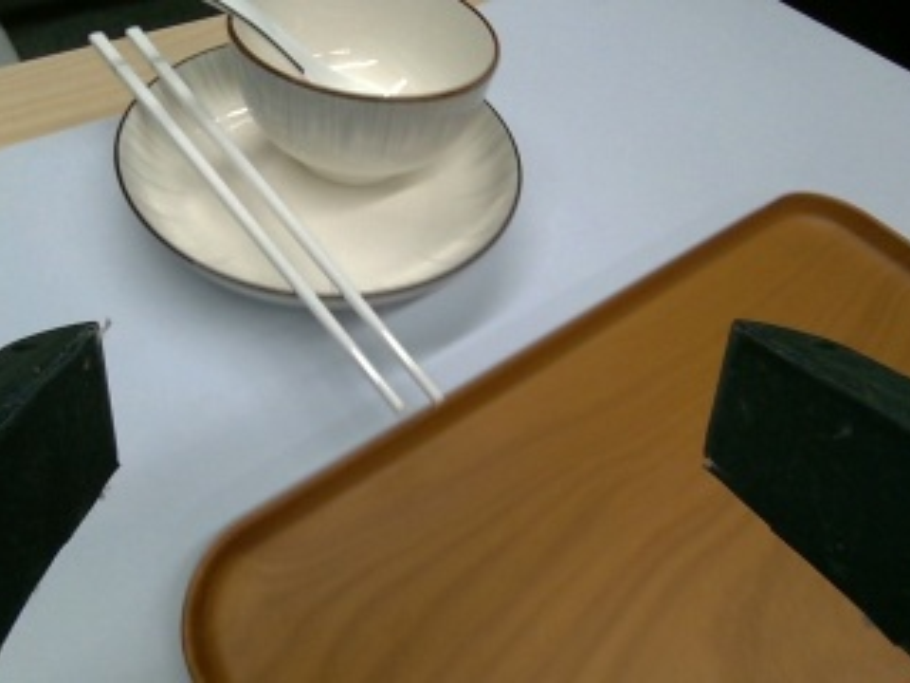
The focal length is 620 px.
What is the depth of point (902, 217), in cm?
34.5
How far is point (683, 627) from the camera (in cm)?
20.1
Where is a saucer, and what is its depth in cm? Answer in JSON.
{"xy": [402, 229], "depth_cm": 28.7}
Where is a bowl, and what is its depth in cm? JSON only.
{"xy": [365, 129], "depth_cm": 24.1}
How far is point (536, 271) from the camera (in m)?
0.288
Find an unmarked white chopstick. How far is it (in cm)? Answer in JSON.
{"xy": [100, 41], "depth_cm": 29.1}
